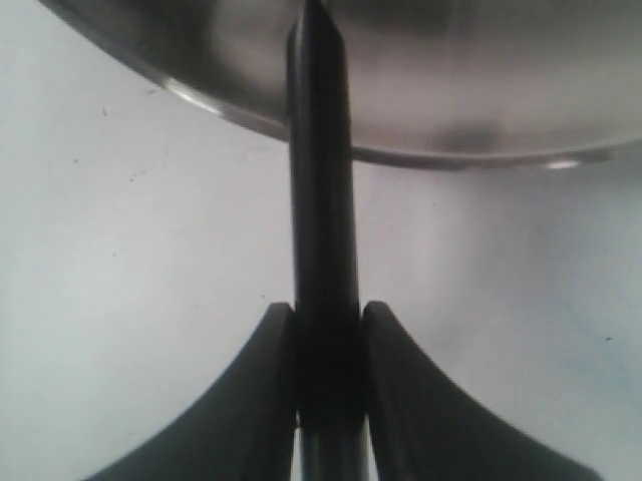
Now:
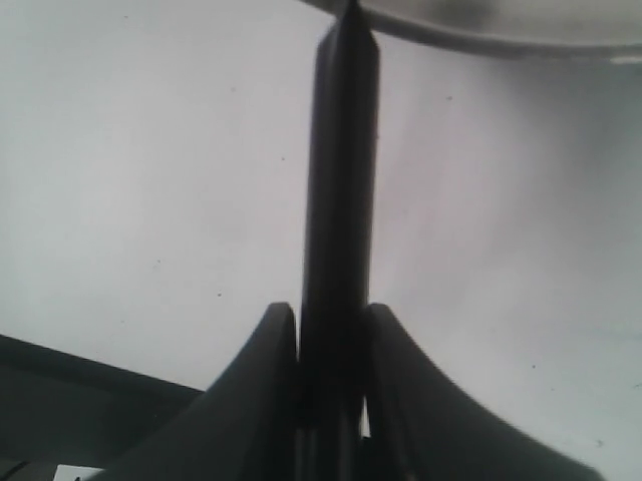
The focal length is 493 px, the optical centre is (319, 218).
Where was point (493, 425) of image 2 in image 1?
on the gripper
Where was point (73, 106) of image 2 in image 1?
[54, 303]
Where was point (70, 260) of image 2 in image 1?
[44, 423]
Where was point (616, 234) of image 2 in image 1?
[515, 417]
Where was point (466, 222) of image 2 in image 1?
hidden
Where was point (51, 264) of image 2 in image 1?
[27, 426]
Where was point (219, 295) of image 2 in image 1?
hidden
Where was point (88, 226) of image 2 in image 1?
[61, 396]
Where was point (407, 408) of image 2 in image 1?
on the gripper
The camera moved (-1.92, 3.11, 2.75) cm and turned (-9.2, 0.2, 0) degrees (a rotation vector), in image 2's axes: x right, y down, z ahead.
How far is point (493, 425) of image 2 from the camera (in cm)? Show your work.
Match in image 1: it moves with the camera, so can't triangulate
Depth by eye ≈ 6.6 cm
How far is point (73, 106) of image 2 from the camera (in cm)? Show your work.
Match in image 1: (54, 303)
Lens distortion: small
Without the rotation = (54, 303) rotated by (9.2, -0.2, 0) degrees = (56, 223)
Shift in y = 223 − 106 = 117 px
Pixels from centre = 223 − 218 = 5 px
Depth = (focal length × move down − pixels from centre × move ahead) / shift = (493 × 3.11 − 5 × 2.75) / 117 = (1533.23 − 13.75) / 117 = 1519.48 / 117 = 13.0 cm
